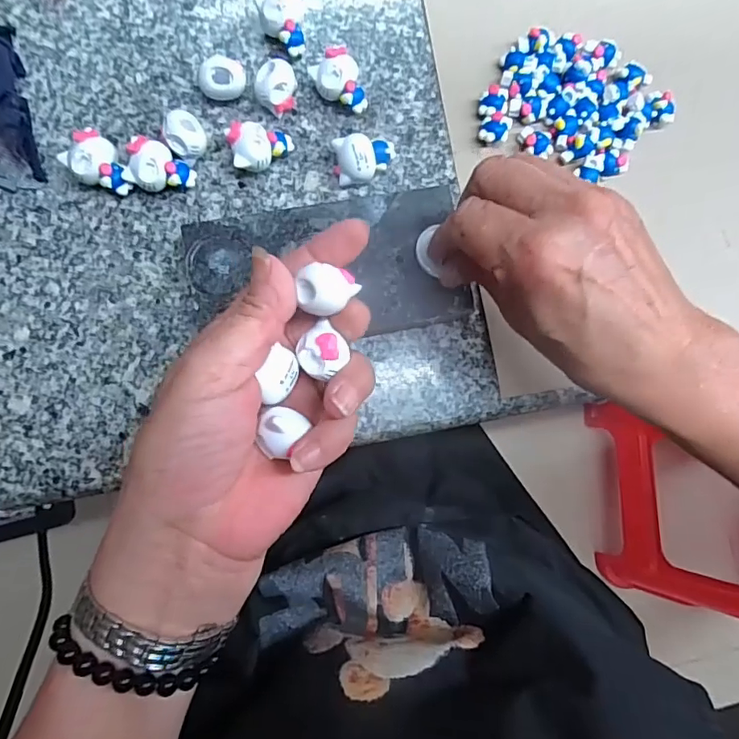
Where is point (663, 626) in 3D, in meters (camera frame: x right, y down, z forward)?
(0.629, 0.550, 1.070)

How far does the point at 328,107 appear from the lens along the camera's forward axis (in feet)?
0.980

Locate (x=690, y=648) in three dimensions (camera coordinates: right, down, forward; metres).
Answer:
(0.661, 0.575, 1.032)

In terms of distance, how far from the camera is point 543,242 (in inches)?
7.25

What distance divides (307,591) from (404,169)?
254 mm

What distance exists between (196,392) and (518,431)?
1.244 metres

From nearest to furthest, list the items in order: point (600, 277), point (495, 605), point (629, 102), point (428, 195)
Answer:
point (600, 277) < point (495, 605) < point (428, 195) < point (629, 102)

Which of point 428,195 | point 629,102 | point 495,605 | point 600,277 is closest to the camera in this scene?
point 600,277

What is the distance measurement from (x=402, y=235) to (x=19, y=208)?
0.209 m

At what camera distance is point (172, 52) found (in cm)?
29.3

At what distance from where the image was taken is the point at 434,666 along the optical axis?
231 millimetres

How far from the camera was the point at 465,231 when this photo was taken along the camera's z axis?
21.1cm

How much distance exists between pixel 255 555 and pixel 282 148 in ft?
0.703

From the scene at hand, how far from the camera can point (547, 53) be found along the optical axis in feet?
1.000

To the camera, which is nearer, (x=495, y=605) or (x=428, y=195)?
(x=495, y=605)

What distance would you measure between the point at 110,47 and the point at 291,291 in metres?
0.216

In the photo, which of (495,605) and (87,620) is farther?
(495,605)

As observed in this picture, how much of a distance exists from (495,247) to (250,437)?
4.85 inches

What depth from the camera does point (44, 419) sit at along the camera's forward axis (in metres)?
0.262

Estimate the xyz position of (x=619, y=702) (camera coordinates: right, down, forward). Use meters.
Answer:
(0.093, 0.123, 0.186)

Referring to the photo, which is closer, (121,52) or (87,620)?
(87,620)

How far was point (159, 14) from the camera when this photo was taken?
29.3 cm

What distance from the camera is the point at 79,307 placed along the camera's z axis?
27.1cm
